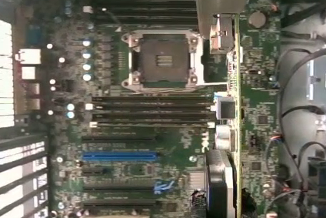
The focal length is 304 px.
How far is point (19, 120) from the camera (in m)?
0.339
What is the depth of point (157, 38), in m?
0.370
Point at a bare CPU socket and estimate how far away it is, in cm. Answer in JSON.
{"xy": [162, 59], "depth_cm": 37.0}
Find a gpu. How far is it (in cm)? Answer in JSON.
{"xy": [232, 157], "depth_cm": 14.6}
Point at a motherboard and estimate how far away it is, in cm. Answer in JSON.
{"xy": [156, 120], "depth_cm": 37.1}
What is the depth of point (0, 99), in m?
0.310
